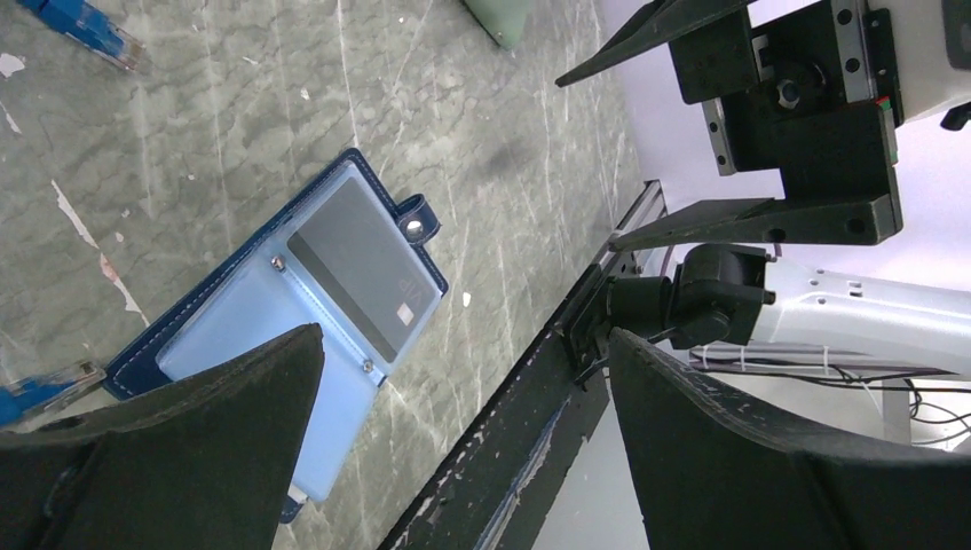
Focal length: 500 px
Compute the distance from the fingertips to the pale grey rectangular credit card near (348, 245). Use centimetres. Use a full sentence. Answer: The Euclidean distance from the gripper fingertips to the pale grey rectangular credit card near (348, 245) is 11.8 cm.
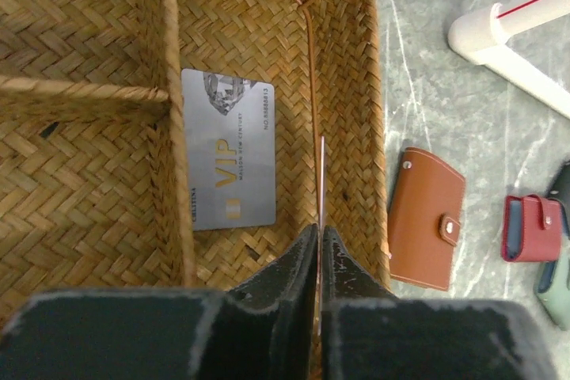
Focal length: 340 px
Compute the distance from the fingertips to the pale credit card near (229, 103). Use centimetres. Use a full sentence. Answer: The Euclidean distance from the gripper fingertips to the pale credit card near (229, 103) is 9.6 cm.
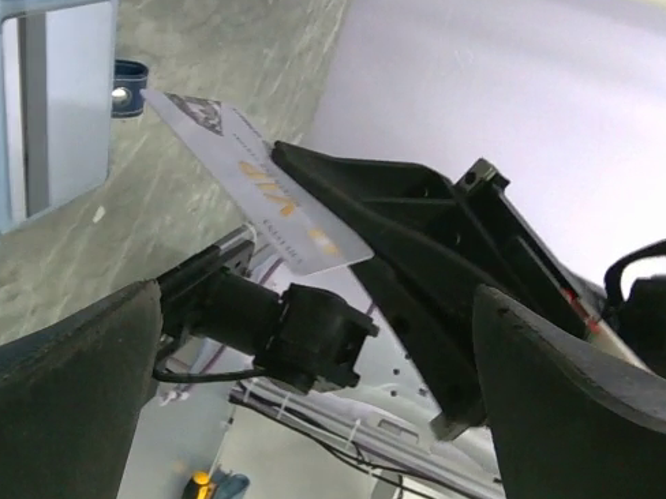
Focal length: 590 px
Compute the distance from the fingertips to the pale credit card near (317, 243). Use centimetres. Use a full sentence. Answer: The Euclidean distance from the gripper fingertips to the pale credit card near (317, 243) is 4.7 cm.
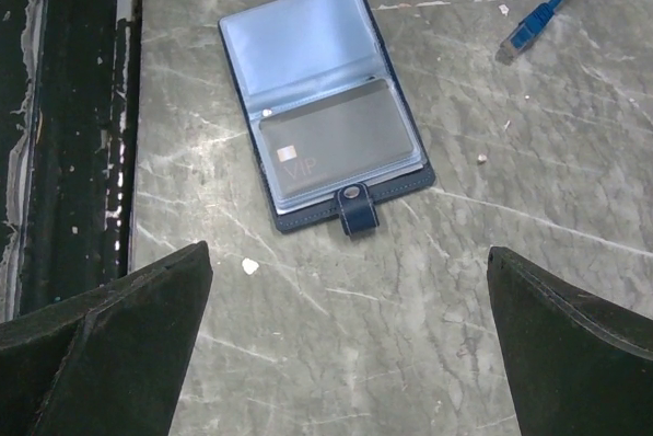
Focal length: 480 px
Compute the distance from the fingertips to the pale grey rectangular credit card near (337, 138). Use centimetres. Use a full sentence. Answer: The Euclidean distance from the gripper fingertips to the pale grey rectangular credit card near (337, 138) is 15.7 cm.
